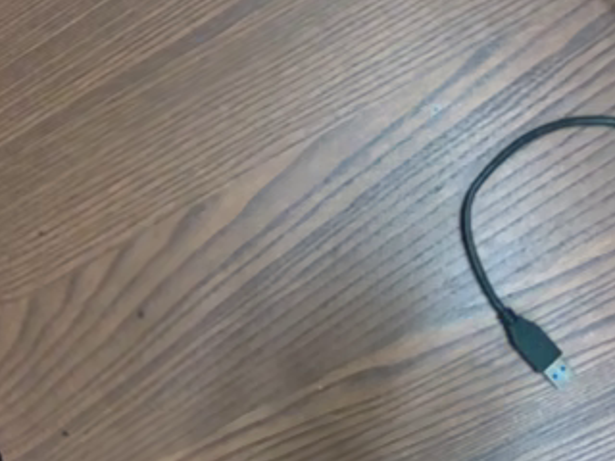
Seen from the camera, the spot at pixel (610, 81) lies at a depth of 33.0 cm.
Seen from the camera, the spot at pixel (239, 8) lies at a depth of 36.8 cm.
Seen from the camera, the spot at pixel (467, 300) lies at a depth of 33.2 cm.
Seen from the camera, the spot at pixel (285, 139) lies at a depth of 35.6 cm.
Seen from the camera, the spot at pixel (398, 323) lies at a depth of 33.6 cm.
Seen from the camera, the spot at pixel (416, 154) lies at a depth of 34.4 cm.
